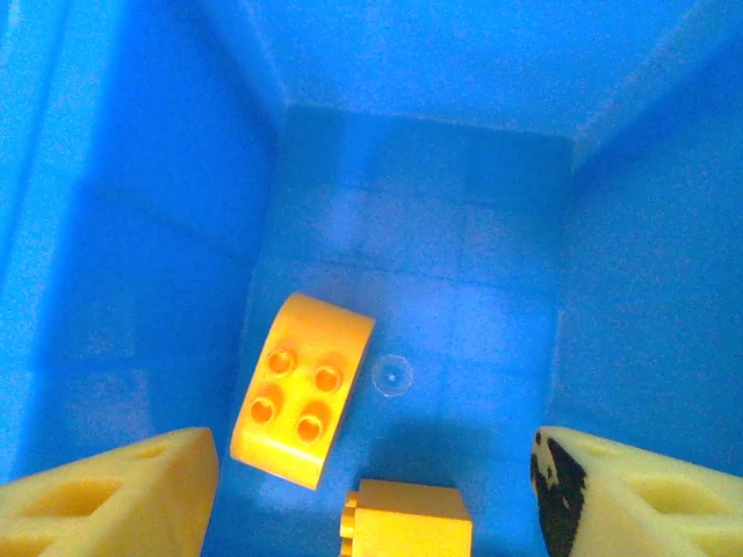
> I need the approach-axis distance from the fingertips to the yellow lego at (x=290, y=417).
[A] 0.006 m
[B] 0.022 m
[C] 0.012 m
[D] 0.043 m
D
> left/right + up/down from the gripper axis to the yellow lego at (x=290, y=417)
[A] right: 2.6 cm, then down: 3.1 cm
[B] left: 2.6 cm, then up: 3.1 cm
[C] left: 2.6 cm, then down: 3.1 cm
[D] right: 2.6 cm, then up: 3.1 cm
C
